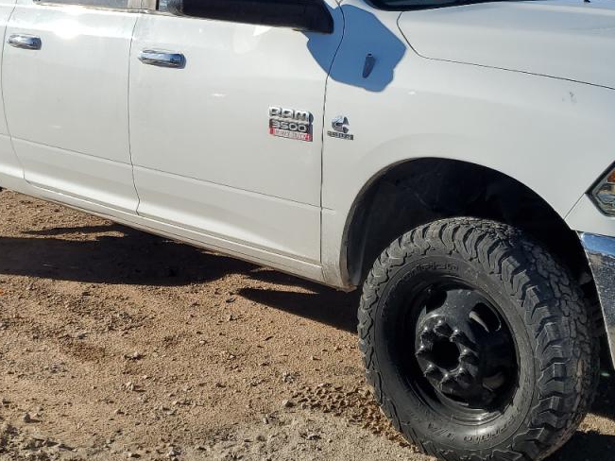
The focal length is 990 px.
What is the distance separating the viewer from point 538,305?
3030mm

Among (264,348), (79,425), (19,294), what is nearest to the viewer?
(79,425)

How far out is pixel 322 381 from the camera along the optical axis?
4192mm

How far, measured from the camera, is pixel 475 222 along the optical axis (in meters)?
3.26

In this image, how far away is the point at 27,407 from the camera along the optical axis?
391 cm

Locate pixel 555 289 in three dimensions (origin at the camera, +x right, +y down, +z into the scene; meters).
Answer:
(0.76, 0.18, 3.04)

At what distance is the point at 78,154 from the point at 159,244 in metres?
1.76

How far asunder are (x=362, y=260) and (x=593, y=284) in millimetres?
938

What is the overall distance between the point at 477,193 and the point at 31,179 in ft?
8.68

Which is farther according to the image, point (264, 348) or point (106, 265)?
point (106, 265)

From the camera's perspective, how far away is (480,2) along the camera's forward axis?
13.1 feet

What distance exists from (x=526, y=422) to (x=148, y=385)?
169cm

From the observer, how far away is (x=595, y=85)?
2962 mm

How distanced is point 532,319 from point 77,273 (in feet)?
11.4

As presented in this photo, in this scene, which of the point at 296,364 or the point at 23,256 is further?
the point at 23,256

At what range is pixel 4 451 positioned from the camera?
11.6ft

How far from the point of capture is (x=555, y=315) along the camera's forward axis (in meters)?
3.02

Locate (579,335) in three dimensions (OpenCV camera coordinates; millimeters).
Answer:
(834, 322, 3024)

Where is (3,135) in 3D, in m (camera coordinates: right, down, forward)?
(-1.62, -0.51, 5.37)

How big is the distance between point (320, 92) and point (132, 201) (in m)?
1.37

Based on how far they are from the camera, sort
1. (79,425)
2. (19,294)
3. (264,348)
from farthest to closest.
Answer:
(19,294)
(264,348)
(79,425)

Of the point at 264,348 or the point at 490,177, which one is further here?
the point at 264,348

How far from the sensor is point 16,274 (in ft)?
19.1
